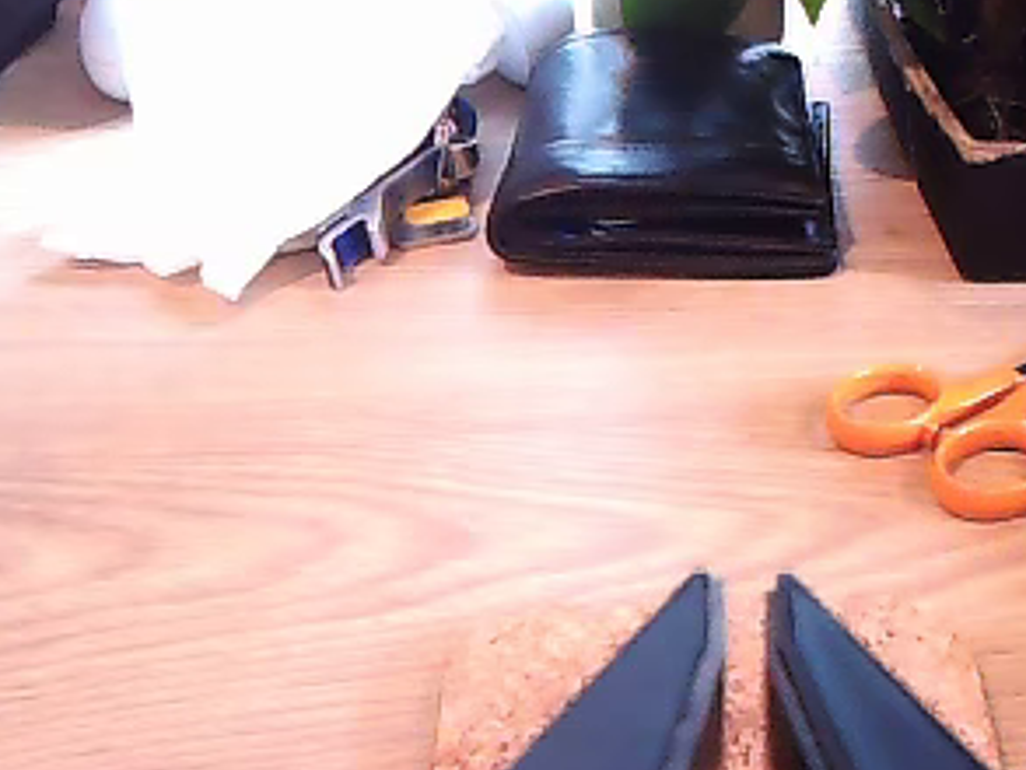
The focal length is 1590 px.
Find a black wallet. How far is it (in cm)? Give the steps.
Location: (667, 155)
Edges: (513, 154), (828, 154)
Apparent span = 828 - 513 = 315 px
Actual span: about 8.9 cm
Distance from the camera = focal length * actual span / apparent span = 1590 * 8.9 / 315 = 44.9 cm
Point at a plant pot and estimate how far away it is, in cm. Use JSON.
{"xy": [1024, 208], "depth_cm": 41.4}
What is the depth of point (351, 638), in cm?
31.3
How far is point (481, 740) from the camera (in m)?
0.285
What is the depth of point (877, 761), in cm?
9.7
